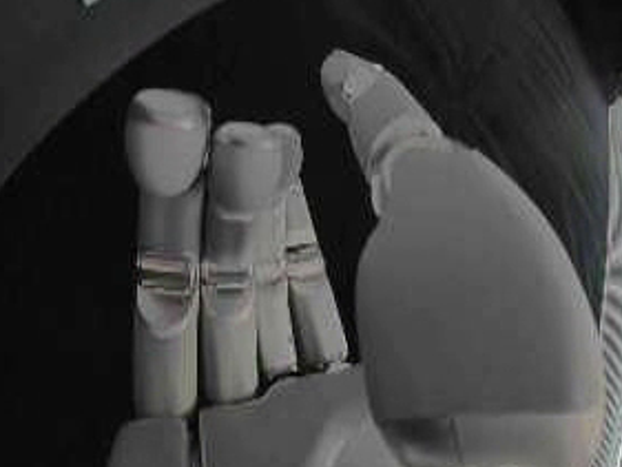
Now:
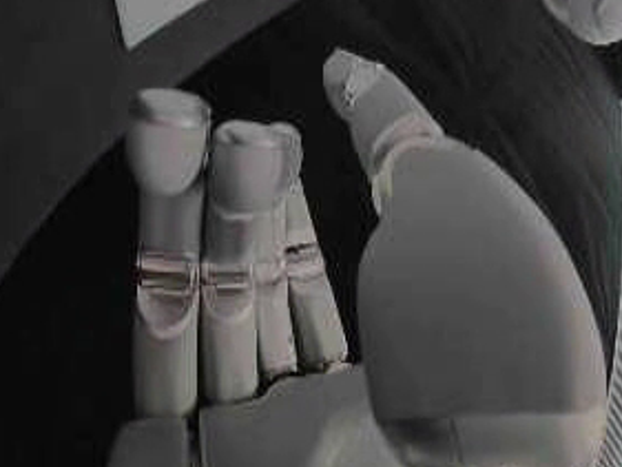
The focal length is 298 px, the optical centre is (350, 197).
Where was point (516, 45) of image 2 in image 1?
[504, 43]
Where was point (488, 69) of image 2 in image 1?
[474, 65]
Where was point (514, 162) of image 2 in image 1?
[498, 159]
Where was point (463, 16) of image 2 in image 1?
[451, 11]
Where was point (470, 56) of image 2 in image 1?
[456, 51]
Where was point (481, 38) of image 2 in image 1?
[468, 34]
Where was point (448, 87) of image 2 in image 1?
[432, 80]
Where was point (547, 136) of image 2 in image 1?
[533, 135]
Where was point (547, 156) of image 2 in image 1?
[532, 155]
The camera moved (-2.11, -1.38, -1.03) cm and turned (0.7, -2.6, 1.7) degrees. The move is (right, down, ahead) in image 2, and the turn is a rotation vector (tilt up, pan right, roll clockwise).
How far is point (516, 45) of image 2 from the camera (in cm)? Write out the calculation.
Same point in image 1: (504, 43)
Lens distortion: too large to triangulate
Depth by eye ≈ 127.3 cm
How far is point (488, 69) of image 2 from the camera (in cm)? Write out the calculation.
Same point in image 1: (474, 65)
Lens distortion: too large to triangulate
Depth by eye ≈ 109.9 cm
